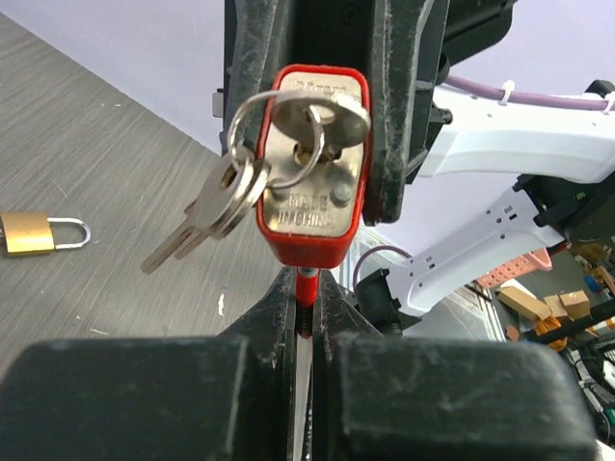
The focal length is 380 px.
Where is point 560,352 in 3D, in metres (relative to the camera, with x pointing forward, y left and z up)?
(3.339, -2.263, -1.091)

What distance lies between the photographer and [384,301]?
1.607 ft

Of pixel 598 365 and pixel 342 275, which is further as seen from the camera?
pixel 598 365

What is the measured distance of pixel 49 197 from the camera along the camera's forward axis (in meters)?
0.435

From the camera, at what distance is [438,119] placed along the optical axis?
0.785 feet

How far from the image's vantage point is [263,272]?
57.8 cm

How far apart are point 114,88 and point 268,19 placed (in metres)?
0.639

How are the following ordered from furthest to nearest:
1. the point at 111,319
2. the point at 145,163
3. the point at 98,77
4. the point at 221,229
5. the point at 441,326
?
the point at 441,326 > the point at 98,77 > the point at 145,163 > the point at 111,319 > the point at 221,229

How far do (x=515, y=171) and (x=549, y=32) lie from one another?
41.1 cm

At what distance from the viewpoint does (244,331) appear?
8.3 centimetres

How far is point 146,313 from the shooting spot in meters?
0.427

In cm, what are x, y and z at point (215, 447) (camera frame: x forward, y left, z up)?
(3.0, 0.8, -1.8)

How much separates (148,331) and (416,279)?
1.045 ft

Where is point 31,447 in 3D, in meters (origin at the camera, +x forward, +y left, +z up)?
(0.029, 0.021, -0.017)

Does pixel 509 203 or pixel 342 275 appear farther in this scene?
pixel 342 275

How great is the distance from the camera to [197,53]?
2.026ft

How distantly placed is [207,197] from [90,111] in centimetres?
59.4

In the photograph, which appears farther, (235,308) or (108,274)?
(235,308)

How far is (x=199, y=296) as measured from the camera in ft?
1.587

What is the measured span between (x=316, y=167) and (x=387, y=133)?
0.045 ft

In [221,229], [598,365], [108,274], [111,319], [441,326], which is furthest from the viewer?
[598,365]

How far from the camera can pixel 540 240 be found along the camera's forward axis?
15.17 inches

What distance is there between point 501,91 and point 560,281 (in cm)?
490.4
